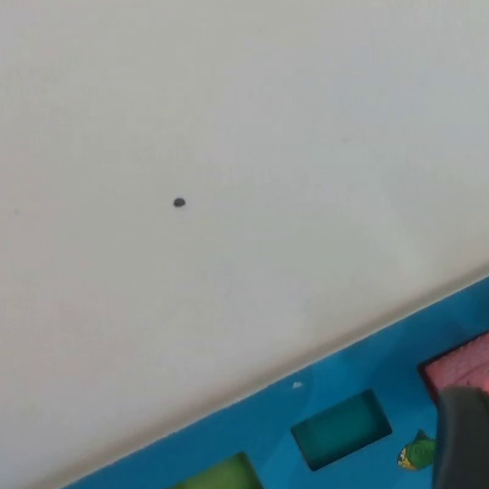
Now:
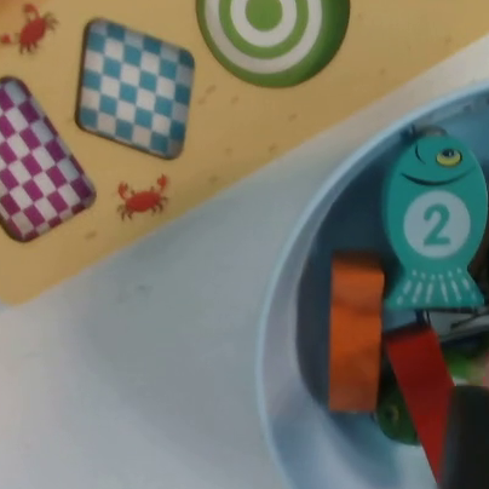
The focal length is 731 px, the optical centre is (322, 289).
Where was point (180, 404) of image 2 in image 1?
out of view
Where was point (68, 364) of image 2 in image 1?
out of view
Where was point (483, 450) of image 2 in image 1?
on the gripper
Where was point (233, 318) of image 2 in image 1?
out of view
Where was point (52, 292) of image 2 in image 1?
out of view
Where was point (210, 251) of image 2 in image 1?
out of view
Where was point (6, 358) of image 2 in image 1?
out of view
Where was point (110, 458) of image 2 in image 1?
out of view
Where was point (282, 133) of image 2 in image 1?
out of view
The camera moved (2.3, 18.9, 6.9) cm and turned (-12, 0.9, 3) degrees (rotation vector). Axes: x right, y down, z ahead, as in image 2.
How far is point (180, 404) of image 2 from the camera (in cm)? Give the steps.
In image 1: out of view, so can't triangulate
Depth ≈ 19.1 cm
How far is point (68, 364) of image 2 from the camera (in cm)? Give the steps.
In image 1: out of view, so can't triangulate
Depth ≈ 18.5 cm
